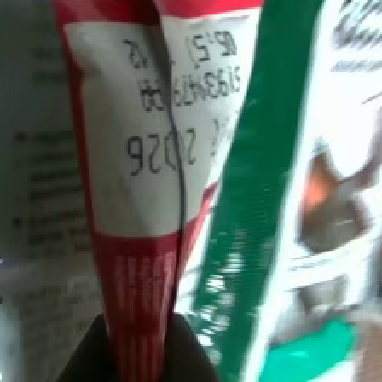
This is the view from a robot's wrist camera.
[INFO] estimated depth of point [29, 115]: 10.1 cm
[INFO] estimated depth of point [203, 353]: 8.0 cm
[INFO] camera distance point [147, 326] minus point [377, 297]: -13.0 cm
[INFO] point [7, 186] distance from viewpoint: 10.4 cm
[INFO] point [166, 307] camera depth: 7.6 cm
